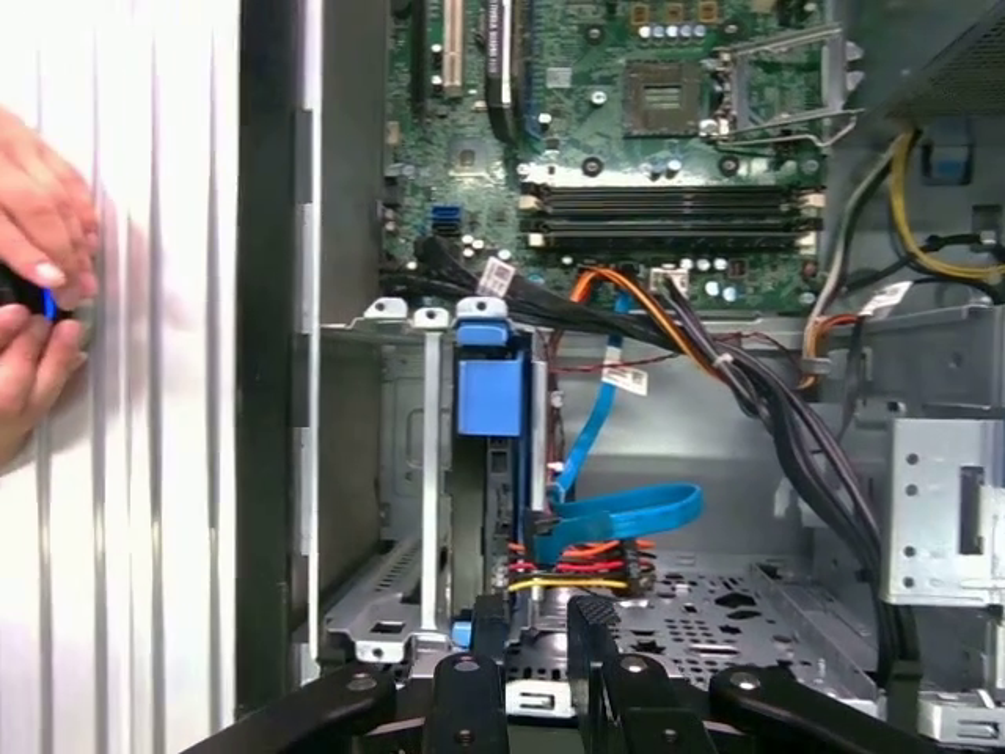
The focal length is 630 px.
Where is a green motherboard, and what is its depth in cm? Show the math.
Position in the image: (616, 156)
Endpoints: (386, 150), (823, 158)
Size in the image = sqrt((823 - 386)^2 + (158 - 150)^2) = 437 px
Physical size: about 24.5 cm
Distance = focal length * physical size / size in the image = 630 * 24.5 / 437 = 35.3 cm
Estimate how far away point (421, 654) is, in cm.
22.4
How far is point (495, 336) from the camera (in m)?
0.214
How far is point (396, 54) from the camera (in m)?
0.362
